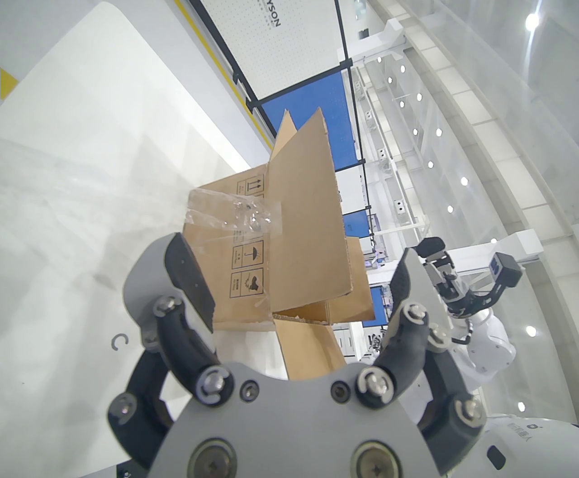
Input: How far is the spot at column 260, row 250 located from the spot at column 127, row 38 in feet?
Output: 1.3
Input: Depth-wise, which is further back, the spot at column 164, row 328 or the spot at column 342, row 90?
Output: spot at column 342, row 90
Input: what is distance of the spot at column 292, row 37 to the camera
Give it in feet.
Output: 6.1
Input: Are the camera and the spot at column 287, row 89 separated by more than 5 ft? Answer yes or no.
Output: Yes.
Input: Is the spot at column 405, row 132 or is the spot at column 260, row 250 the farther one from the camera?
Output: spot at column 405, row 132
